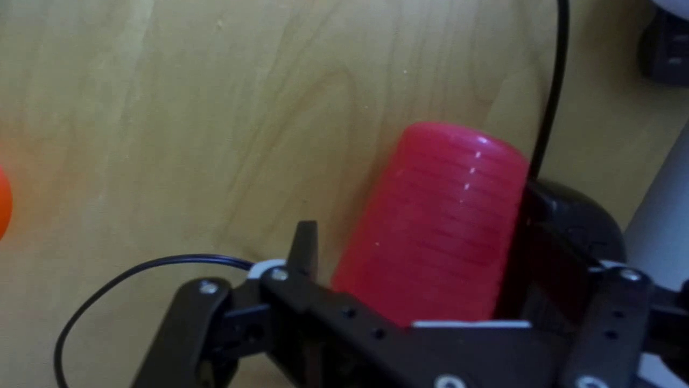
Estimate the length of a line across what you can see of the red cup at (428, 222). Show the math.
Physical size ≈ 6.3 cm
Edge pixels: (371, 196), (506, 259)
Apparent size = √((506 − 371)² + (259 − 196)²) = 149 px
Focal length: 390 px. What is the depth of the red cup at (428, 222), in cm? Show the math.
Distance = focal length × physical size / apparent size = 390 × 6.3 / 149 = 16.5 cm
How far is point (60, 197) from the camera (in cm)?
20.8
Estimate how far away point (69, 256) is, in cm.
21.5
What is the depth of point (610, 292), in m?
0.104
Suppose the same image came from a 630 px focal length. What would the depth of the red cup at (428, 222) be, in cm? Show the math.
Distance = focal length × physical size / apparent size = 630 × 6.3 / 149 = 26.6 cm
